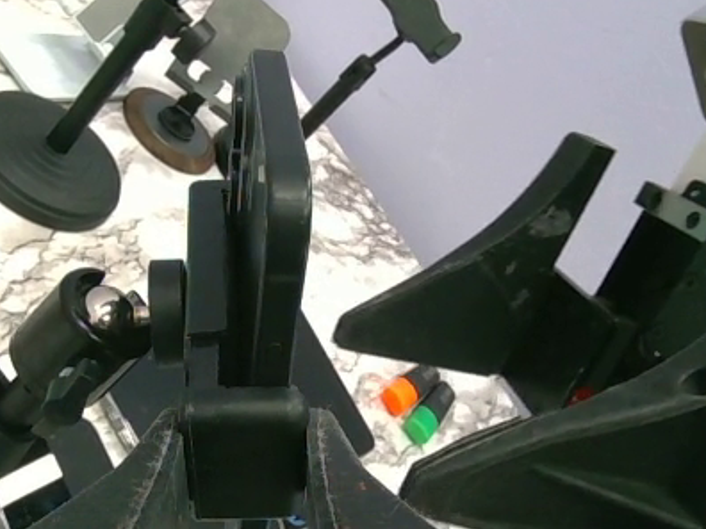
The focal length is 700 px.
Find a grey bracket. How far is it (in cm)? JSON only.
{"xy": [238, 25], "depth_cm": 56.1}
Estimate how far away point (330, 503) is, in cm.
9.2
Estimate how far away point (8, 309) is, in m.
0.402
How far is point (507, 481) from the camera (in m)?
0.187
